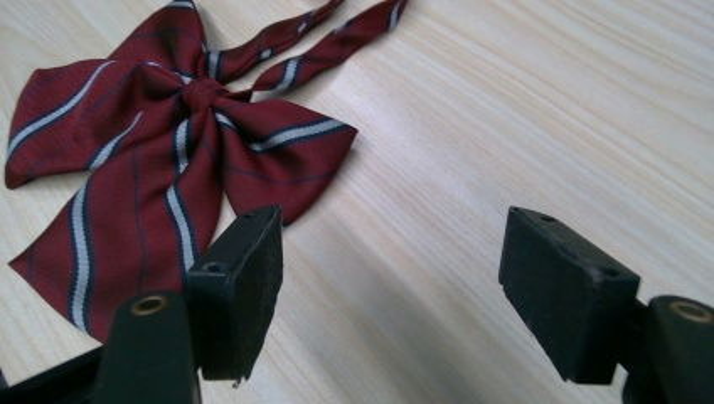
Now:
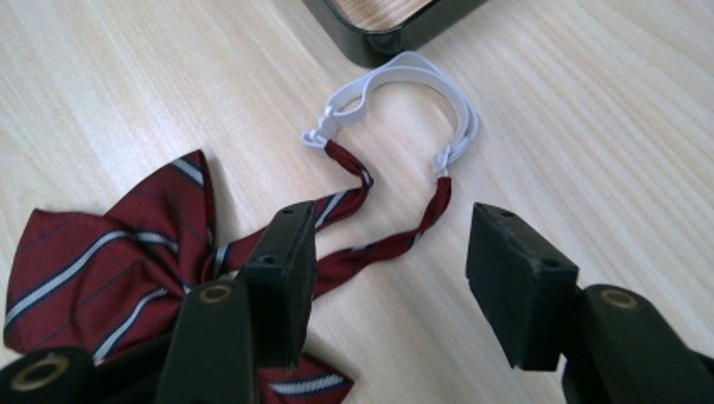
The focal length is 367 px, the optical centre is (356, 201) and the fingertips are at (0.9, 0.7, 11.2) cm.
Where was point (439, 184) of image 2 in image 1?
out of view
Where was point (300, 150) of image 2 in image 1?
out of view
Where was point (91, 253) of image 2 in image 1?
[89, 83]
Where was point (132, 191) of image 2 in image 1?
[129, 37]
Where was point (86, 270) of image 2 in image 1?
[85, 98]
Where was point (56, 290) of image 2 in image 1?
[56, 120]
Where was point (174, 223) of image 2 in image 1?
[169, 48]
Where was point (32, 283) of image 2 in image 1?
[32, 118]
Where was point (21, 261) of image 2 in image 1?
[21, 104]
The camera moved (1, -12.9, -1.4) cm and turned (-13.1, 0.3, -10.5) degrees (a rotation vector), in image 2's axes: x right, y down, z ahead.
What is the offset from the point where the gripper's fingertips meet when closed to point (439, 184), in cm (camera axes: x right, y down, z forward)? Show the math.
Match in image 1: out of view, so can't triangulate
Estimated depth: about 16.1 cm
Right of the camera = (x - centre x) * depth / focal length = (439 - 356) * 16.1 / 367 = 3.6 cm
Down from the camera = (y - centre y) * depth / focal length = (184 - 201) * 16.1 / 367 = -0.7 cm
From the fingertips = (right, down, depth) - fingertips = (3.6, -0.7, 16.1) - (0.9, 0.7, 11.2) = (2.7, -1.4, 4.9) cm
If I closed now, would that point be between the fingertips? no
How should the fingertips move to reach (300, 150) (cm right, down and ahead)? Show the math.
Match in image 1: out of view, so can't triangulate
Estimated depth: about 17.0 cm
Right of the camera = (x - centre x) * depth / focal length = (300 - 356) * 17.0 / 367 = -2.6 cm
Down from the camera = (y - centre y) * depth / focal length = (150 - 201) * 17.0 / 367 = -2.4 cm
From the fingertips = (right, down, depth) - fingertips = (-2.6, -2.4, 17.0) - (0.9, 0.7, 11.2) = (-3.5, -3.1, 5.8) cm
If I closed now, would that point be between the fingertips? no
